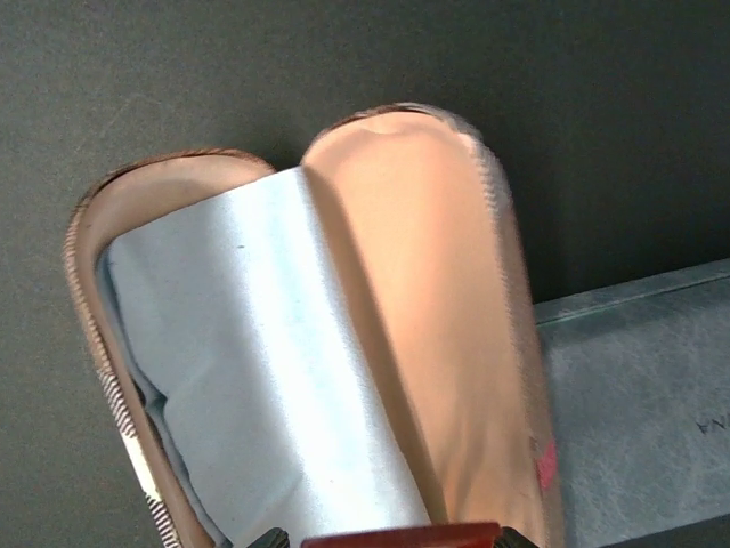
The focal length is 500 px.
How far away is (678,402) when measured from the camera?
131mm

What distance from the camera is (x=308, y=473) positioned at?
0.144 m

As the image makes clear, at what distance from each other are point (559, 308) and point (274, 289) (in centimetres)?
8.5

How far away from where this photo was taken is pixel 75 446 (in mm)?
166

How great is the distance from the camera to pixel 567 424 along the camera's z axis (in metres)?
0.131

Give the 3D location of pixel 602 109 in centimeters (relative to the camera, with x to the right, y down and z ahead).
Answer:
(7.2, -5.0, 14.6)

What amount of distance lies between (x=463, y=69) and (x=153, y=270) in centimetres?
10.3

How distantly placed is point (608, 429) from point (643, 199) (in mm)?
73

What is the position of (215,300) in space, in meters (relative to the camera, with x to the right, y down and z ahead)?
(-0.040, 0.007, 0.132)

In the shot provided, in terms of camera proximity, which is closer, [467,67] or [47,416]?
[467,67]

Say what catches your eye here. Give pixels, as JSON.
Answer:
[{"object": "reddish-brown sunglasses", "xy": [402, 534]}, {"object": "open tan case", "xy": [441, 287]}]

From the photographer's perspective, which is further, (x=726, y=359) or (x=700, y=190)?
(x=700, y=190)

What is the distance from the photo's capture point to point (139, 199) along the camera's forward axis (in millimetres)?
126

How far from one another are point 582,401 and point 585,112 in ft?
0.279

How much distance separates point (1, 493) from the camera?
169 millimetres

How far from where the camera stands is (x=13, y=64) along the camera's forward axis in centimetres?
14.0

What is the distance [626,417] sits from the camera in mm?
131
